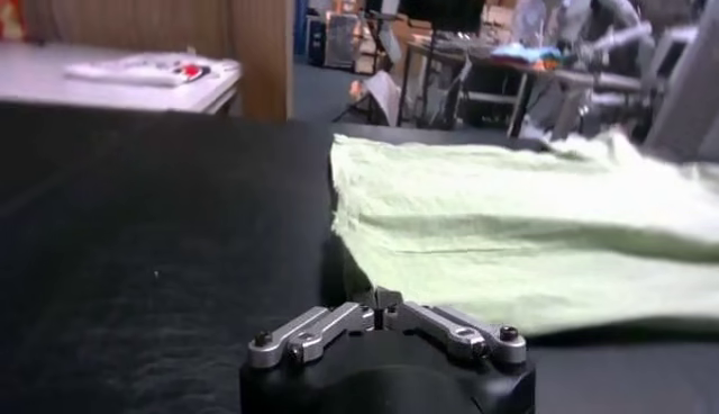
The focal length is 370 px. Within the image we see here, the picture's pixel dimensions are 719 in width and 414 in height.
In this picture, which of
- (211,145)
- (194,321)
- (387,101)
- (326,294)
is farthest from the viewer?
(387,101)

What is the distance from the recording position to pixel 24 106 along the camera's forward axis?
1.617 feet

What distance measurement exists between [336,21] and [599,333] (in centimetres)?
626.8

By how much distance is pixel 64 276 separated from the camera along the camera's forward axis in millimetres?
223

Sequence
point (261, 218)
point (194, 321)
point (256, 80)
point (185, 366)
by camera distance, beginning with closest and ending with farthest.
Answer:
point (185, 366) → point (194, 321) → point (261, 218) → point (256, 80)

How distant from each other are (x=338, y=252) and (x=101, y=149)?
30.5cm

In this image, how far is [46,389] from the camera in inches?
6.33

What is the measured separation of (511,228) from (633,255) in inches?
4.05

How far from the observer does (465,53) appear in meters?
2.237

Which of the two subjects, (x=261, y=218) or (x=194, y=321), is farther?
(x=261, y=218)

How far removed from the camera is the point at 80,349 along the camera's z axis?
0.180m

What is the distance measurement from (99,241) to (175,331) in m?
0.113

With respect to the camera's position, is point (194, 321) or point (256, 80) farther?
point (256, 80)

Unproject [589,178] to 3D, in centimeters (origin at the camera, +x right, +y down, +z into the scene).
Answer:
(28.9, -3.8, 46.2)

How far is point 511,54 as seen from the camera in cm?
176.9

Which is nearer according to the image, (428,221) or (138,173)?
(428,221)

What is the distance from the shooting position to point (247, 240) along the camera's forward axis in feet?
0.912

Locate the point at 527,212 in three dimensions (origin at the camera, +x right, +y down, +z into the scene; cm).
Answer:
(15.3, 0.3, 33.7)

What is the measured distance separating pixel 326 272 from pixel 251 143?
10.36 inches

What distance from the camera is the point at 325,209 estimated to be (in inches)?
13.05

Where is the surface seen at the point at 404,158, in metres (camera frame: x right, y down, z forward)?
(0.056, -0.062, 0.456)

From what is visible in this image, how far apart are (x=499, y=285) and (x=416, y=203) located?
0.349ft

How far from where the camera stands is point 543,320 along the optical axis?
250mm
